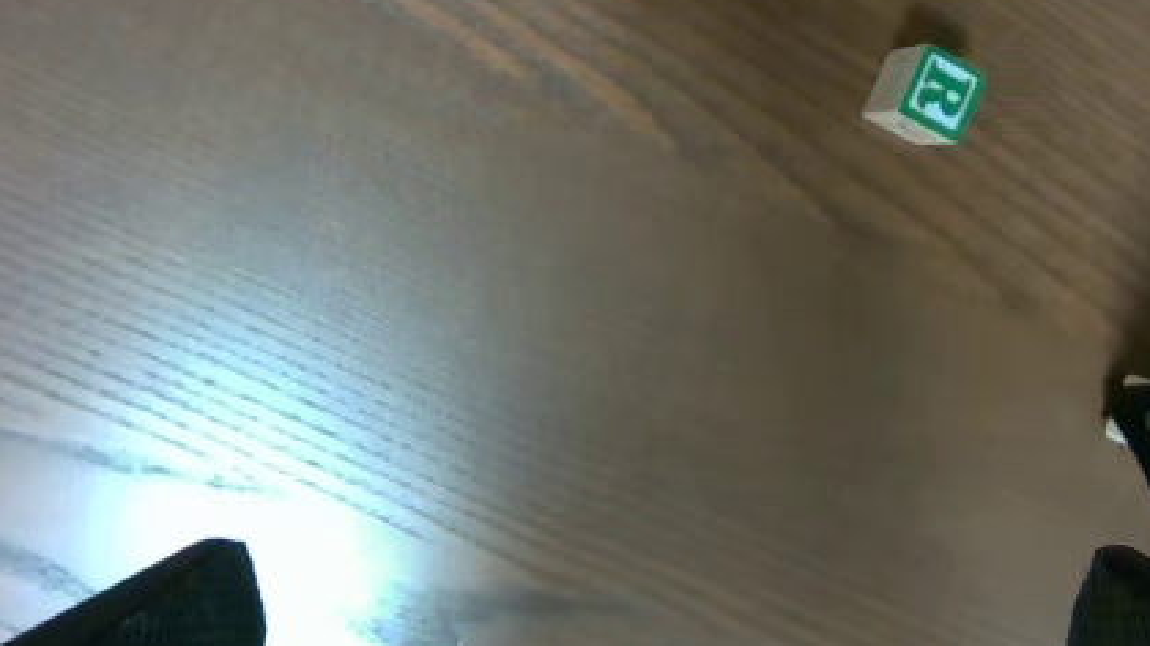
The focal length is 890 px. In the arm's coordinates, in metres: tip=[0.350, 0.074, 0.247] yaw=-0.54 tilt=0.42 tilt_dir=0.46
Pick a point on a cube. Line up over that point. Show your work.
Cube: at (929, 88)
Spot straight below the gripper: (496, 295)
Gap right in the image ≈ 0.162 m
Gap up in the image ≈ 0.081 m
Image right, in the arm's axes = (cos(yaw), sin(yaw)) = (cos(-0.54), sin(-0.54)) = (0.858, -0.514)
Image up, in the arm's axes = (-sin(yaw), cos(yaw)) = (0.514, 0.858)
Move = gap right × image right + gap up × image up = 0.162 × (0.858, -0.514) + 0.081 × (0.514, 0.858) = (0.181, -0.014) m
Target = tip + move = (0.350, 0.074) + (0.181, -0.014) = (0.531, 0.060) m
Distance to move = √(0.181² + (-0.014)²) = 0.182 m
Lined up already (within 0.02 m)? 0.182 ≥ 0.02, so no
